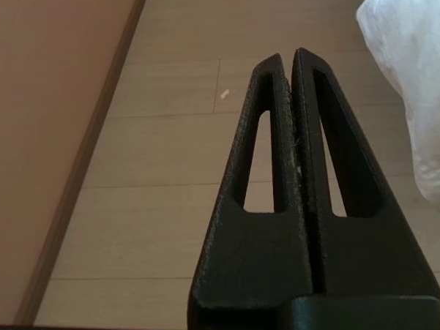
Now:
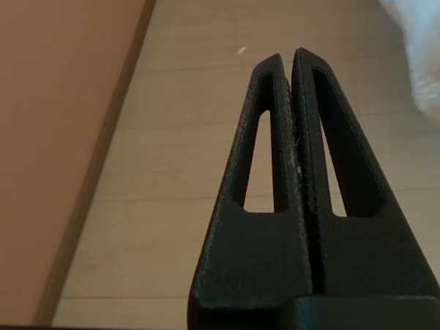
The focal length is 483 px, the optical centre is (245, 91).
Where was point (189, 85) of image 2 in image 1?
[165, 137]
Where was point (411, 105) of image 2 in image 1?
[410, 166]
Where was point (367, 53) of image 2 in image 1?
[361, 101]
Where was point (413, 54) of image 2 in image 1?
[415, 134]
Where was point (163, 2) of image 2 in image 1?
[141, 36]
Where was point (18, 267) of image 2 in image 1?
out of view
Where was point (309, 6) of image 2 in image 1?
[299, 44]
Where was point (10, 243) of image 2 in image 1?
out of view
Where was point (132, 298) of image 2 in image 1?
out of view
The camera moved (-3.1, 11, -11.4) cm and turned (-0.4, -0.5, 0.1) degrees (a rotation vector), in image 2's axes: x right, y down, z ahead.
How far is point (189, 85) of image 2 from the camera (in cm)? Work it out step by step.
Match in image 1: (165, 137)
Lens distortion: small
Corrected for the turn = (165, 137) rotated by (0.4, 0.5, -0.1) degrees = (169, 134)
Parallax in y = 134 − 85 = 49 px
Pixels from centre = 134 − 91 = 43 px
Depth = (focal length × move down − pixels from centre × move ahead) / parallax = (483 × 11 − 43 × (-11.4)) / 49 = (5313 − (-490.2)) / 49 = 5803.2 / 49 = 118.4 cm
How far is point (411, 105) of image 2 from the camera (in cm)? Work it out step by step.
Match in image 1: (410, 166)
Lens distortion: small
Corrected for the turn = (410, 166) rotated by (0.4, 0.5, -0.1) degrees = (415, 162)
Parallax in y = 162 − 105 = 57 px
Pixels from centre = 162 − 91 = 71 px
Depth = (focal length × move down − pixels from centre × move ahead) / parallax = (483 × 11 − 71 × (-11.4)) / 57 = (5313 − (-809.4)) / 57 = 6122.4 / 57 = 107.4 cm
